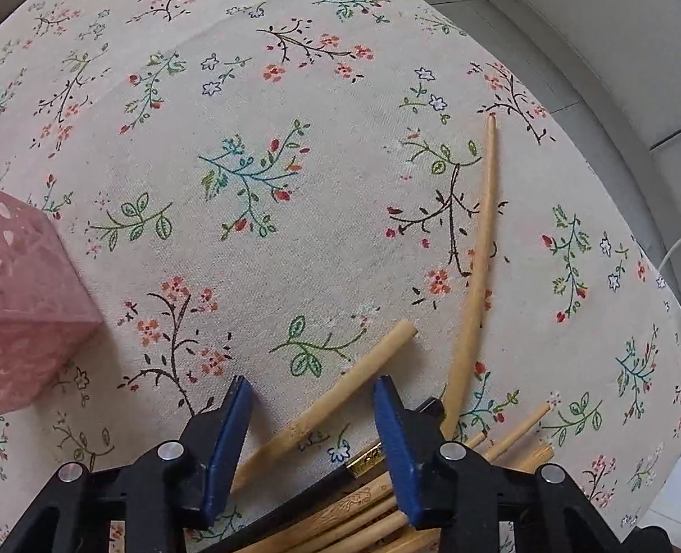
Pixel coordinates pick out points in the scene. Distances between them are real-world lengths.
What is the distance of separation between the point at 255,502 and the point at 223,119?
0.523ft

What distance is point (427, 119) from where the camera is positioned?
0.142 meters

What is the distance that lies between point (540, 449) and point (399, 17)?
0.748ft

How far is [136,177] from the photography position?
127mm

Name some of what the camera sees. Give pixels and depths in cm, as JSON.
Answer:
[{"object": "floral tablecloth", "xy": [258, 104], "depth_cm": 13.7}]

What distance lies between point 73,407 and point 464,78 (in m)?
0.242

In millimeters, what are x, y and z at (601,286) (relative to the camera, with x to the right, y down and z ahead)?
(131, 2, 137)

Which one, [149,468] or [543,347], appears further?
[543,347]

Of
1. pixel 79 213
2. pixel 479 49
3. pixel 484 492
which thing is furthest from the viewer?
pixel 479 49

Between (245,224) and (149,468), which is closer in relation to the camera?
(149,468)

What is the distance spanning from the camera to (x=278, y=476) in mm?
113

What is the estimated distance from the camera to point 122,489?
0.194ft

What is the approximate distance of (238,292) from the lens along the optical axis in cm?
12.3

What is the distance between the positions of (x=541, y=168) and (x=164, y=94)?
18.5 centimetres

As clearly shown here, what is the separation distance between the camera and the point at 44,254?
0.330 ft

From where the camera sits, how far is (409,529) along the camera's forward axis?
4.22 inches

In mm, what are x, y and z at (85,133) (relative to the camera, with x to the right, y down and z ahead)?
(-126, -76, 129)

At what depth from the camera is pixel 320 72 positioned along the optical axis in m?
0.142
